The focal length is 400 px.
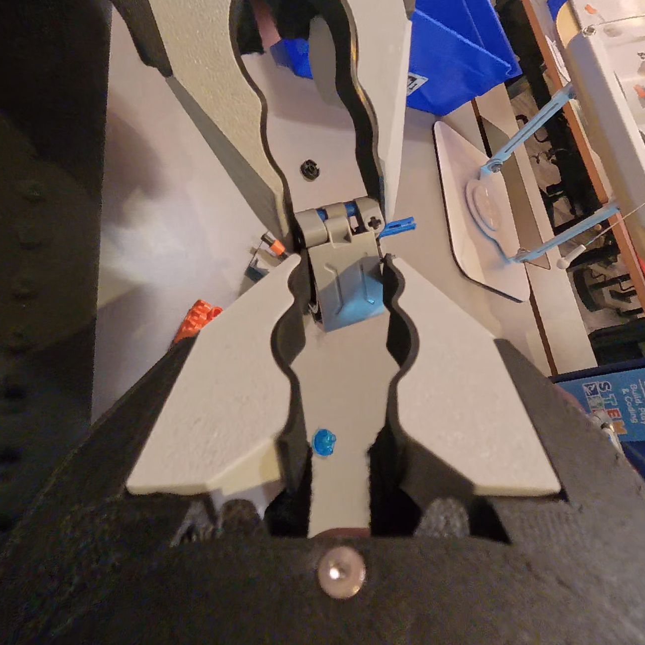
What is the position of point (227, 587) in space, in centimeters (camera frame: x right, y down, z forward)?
(-1.1, 3.1, 5.1)

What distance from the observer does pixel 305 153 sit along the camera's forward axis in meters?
0.322

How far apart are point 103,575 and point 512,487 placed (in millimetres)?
59

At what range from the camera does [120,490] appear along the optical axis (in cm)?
6.6

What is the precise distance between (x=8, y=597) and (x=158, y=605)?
2.1cm

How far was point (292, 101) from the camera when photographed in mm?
330

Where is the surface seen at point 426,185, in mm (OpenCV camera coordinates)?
(118, -156, 432)

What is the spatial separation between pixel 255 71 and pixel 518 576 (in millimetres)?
360

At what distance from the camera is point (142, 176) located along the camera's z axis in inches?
9.12

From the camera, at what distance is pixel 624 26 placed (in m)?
0.367

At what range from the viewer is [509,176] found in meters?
0.599

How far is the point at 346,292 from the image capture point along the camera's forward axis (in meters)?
0.142

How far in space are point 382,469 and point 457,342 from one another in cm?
20.9

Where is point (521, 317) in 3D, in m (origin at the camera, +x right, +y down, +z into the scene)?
(0.248, -0.008, 0.482)

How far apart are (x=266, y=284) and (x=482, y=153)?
0.557 metres

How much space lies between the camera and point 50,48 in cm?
19.6

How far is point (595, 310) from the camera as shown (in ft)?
9.990
